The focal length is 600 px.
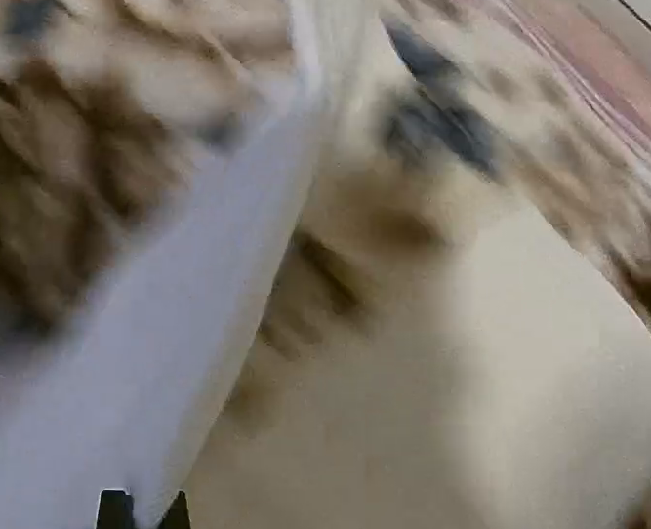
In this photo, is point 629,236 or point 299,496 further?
point 629,236

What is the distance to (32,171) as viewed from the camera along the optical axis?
0.886 feet

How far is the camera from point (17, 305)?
0.814ft

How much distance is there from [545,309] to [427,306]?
0.215ft

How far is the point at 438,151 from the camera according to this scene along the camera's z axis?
0.305m

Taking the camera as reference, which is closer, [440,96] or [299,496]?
[299,496]

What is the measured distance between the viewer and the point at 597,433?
0.901 feet

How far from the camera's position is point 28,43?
29.5 centimetres

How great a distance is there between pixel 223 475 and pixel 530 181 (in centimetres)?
21.9

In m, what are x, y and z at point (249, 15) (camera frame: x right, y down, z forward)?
(-0.035, -0.143, 0.317)

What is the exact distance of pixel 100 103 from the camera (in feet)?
0.941

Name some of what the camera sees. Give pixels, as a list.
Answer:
- pants (146,355)

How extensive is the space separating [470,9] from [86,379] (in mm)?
312

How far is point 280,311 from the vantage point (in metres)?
0.268

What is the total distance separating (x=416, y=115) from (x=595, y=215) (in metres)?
0.115

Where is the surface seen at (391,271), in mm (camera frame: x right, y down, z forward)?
(32, 3, 281)

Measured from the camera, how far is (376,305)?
0.902ft
